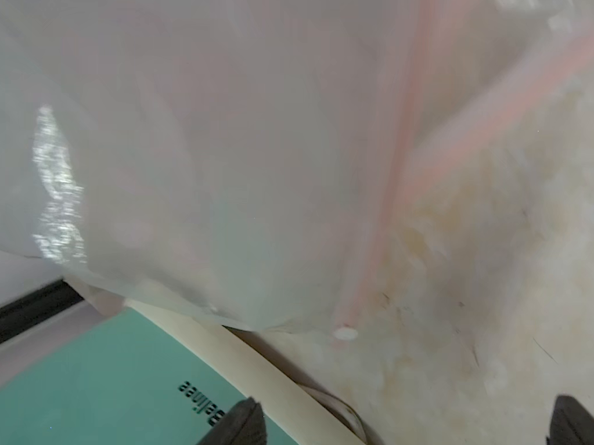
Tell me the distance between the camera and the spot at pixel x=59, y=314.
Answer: Approx. 658 mm.
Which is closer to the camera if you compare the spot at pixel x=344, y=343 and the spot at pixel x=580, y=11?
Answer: The spot at pixel x=580, y=11.
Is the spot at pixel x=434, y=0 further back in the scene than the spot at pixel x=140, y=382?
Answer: No.
